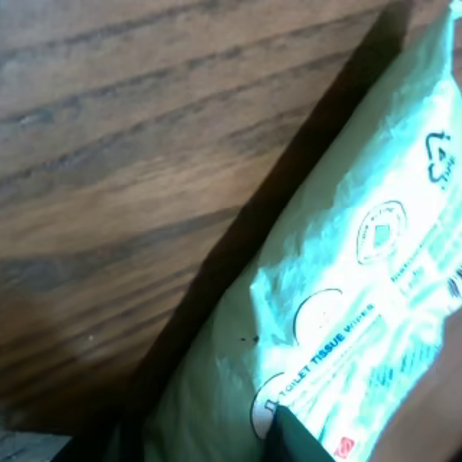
> Right or left: which way to slide the gripper toward the green packet?
Looks like right.
> I'm the arm. In my wrist camera, how far is the green packet above or below where I'm pointing (centimeters)?
Nudge it 2.0 centimeters up.
